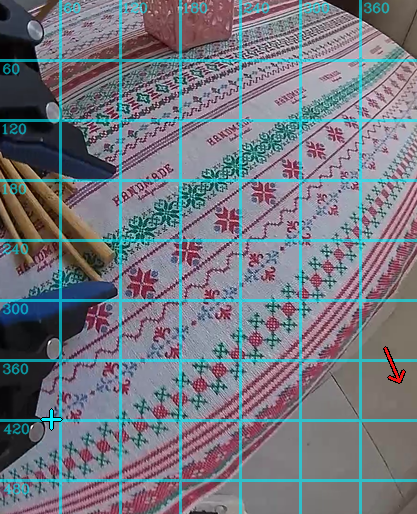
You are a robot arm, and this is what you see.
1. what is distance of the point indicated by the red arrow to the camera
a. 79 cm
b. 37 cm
b
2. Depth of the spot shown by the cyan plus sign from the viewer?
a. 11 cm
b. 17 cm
a
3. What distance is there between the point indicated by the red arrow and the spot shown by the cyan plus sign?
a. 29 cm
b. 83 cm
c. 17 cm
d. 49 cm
d
